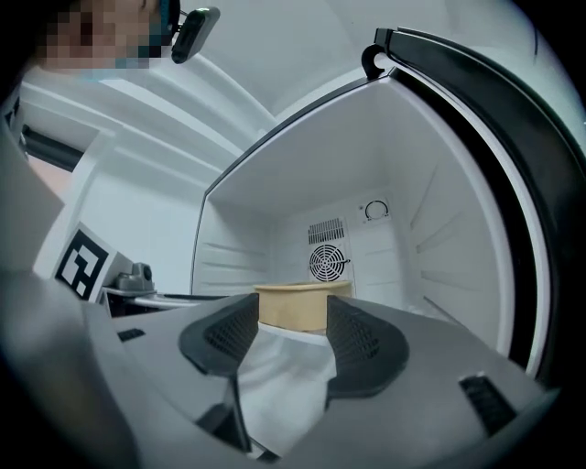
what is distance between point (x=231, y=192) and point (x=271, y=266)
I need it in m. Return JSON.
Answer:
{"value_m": 0.22}
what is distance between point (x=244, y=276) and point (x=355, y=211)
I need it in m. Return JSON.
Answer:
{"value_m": 0.30}
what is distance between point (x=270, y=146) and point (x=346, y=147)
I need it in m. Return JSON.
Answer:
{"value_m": 0.11}
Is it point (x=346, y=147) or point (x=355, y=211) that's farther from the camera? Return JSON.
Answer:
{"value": "point (x=355, y=211)"}
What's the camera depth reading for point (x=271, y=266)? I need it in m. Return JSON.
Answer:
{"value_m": 0.39}
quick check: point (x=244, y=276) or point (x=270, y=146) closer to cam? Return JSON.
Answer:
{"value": "point (x=270, y=146)"}
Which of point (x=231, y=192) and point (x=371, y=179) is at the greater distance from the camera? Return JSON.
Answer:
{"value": "point (x=231, y=192)"}
